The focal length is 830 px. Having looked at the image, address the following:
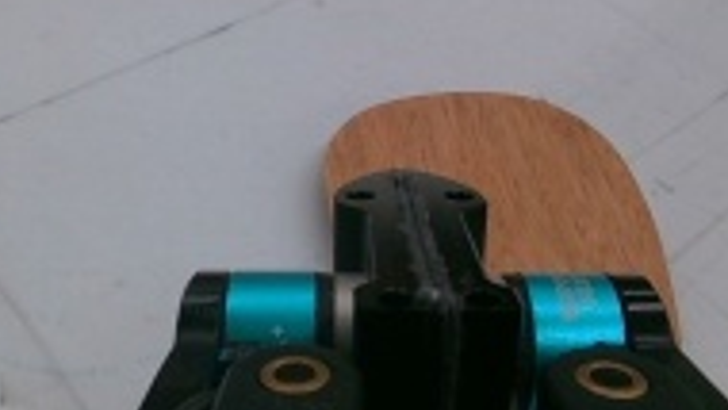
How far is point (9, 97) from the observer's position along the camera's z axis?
0.663 feet

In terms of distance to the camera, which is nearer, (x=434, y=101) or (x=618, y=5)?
(x=434, y=101)

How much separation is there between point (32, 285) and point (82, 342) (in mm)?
18

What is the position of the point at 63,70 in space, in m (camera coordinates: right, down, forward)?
(-0.078, -0.035, 0.211)

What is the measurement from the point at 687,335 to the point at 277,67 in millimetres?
121

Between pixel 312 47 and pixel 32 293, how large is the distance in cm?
10.4

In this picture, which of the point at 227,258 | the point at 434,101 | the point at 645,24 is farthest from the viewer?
the point at 645,24

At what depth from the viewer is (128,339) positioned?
6.49 inches

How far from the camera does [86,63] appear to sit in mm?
214

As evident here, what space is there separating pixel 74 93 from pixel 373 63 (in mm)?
80

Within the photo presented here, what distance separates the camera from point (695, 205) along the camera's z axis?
0.21 m

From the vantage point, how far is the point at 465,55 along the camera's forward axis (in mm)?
239

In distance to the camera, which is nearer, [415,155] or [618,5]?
[415,155]

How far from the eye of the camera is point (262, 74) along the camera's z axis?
0.22m

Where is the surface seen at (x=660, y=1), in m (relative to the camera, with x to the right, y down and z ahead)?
(0.095, -0.065, 0.272)

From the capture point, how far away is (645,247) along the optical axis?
0.622ft

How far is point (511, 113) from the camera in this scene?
21.1 cm

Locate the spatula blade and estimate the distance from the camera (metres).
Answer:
(553, 178), 0.200 metres
